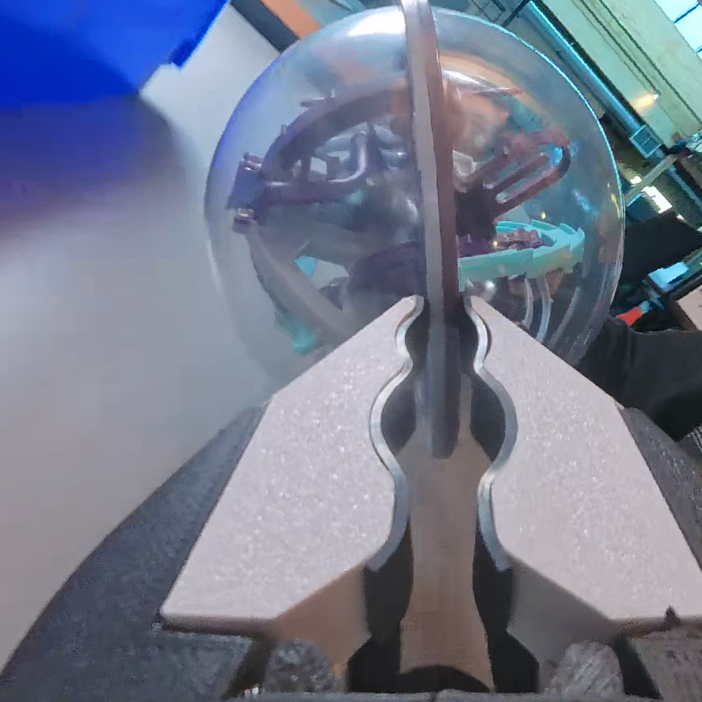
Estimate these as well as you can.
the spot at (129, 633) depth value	7 centimetres
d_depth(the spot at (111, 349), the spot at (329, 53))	10 centimetres
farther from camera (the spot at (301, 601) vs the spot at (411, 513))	The spot at (411, 513)
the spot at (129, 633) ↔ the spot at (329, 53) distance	15 centimetres
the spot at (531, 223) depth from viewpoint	16 centimetres
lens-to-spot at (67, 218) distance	30 centimetres
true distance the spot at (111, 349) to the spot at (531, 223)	18 centimetres
